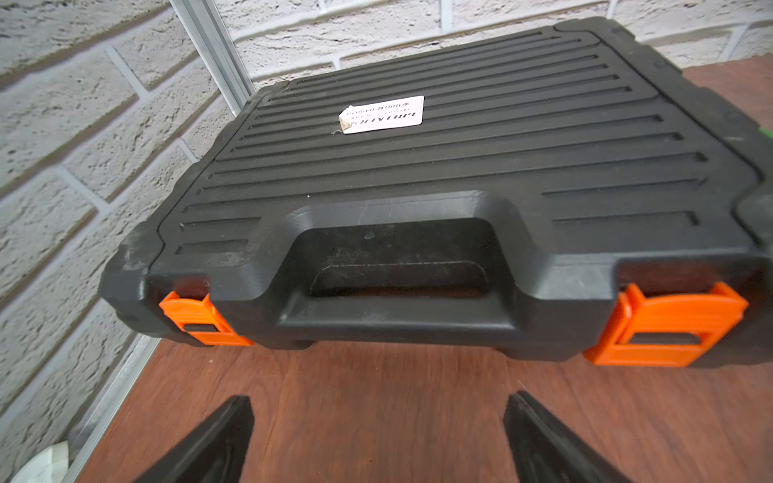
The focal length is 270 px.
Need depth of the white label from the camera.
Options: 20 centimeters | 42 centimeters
20 centimeters
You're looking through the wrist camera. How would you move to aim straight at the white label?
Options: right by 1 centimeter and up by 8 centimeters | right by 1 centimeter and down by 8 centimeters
right by 1 centimeter and up by 8 centimeters
